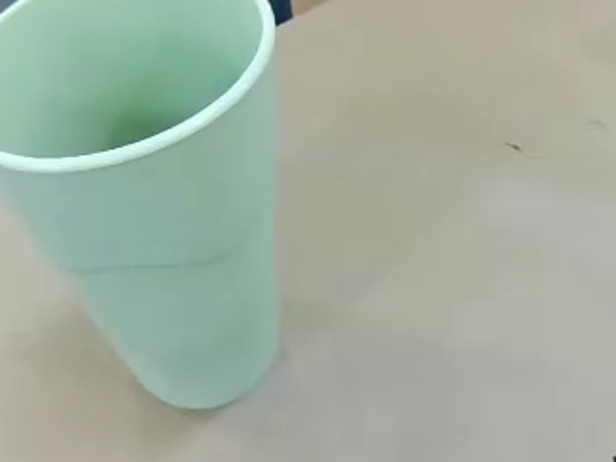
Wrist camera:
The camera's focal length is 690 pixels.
- farther from camera (the surface at (x=114, y=141) vs the cup at (x=135, y=177)): surface at (x=114, y=141)
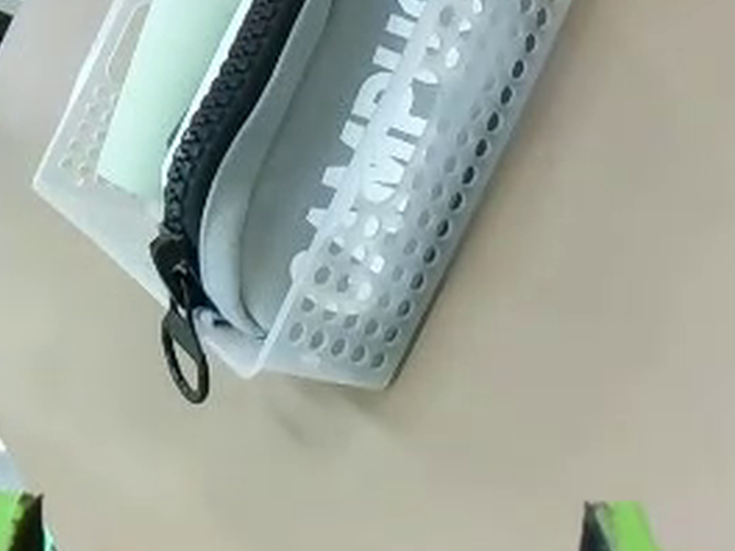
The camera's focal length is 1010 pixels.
- farther from camera (the surface at (x=477, y=229) vs the surface at (x=93, y=148)): surface at (x=93, y=148)
